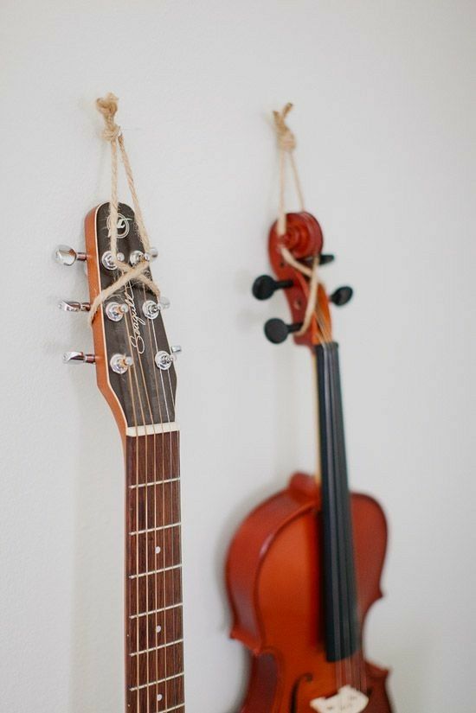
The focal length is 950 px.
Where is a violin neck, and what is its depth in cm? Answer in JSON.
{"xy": [337, 513], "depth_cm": 77.9}
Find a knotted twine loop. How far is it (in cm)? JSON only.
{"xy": [288, 257], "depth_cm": 79.5}
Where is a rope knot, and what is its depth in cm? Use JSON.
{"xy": [284, 130], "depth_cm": 81.5}
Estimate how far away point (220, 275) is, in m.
0.794
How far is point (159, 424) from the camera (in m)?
0.689
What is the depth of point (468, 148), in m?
0.977
